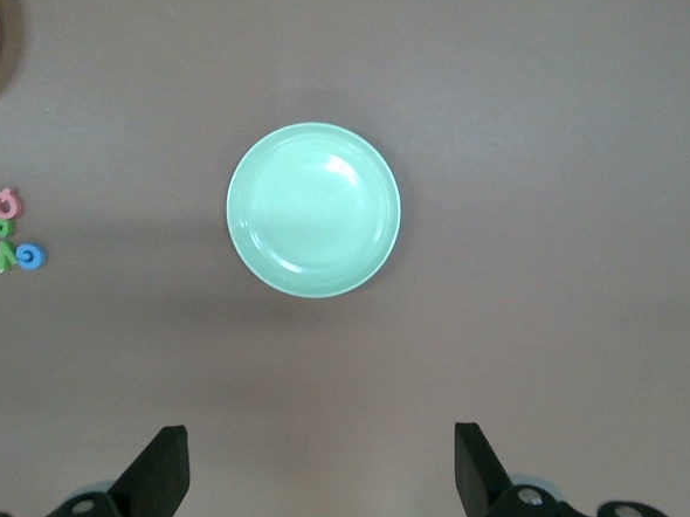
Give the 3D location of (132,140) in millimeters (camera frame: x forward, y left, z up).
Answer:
(534, 249, 138)

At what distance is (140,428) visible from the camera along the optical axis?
600 millimetres

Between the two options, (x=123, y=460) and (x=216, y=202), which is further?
(x=123, y=460)

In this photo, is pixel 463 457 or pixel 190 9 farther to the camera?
pixel 190 9

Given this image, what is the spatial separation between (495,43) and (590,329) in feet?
1.173

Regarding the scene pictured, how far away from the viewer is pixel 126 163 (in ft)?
1.767

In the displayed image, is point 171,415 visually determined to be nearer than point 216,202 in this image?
No

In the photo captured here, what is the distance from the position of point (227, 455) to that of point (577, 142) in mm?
589

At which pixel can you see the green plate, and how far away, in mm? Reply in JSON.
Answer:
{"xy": [314, 211], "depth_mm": 536}

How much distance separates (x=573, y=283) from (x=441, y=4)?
1.172 feet

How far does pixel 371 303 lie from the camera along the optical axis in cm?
55.8

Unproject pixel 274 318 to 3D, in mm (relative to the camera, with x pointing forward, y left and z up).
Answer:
(566, 88, -75)

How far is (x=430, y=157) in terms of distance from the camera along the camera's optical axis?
524 mm

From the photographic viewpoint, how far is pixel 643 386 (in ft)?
1.851

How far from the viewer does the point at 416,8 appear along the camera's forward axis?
0.496 meters

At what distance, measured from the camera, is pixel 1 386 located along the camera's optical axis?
1.959ft

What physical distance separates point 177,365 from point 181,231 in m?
0.175

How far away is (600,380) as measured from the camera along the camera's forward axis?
0.565 meters
